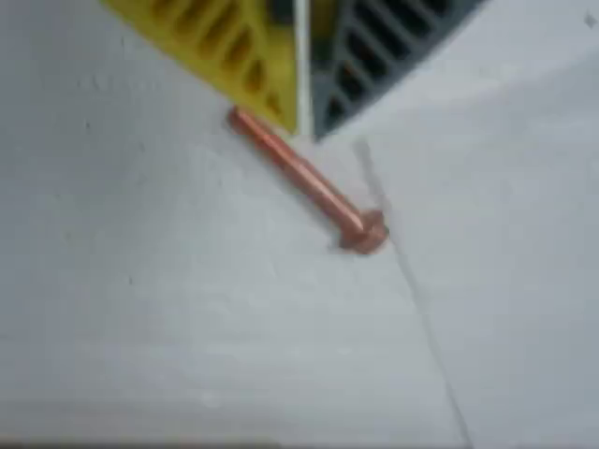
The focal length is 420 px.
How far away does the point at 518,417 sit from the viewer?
0.732ft

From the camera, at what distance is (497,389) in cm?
22.5

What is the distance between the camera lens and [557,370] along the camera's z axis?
8.80 inches

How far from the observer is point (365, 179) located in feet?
0.767

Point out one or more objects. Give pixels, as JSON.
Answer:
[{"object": "copper bolt", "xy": [303, 179]}]

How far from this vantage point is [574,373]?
0.732 feet

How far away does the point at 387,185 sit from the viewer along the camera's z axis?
23.4cm
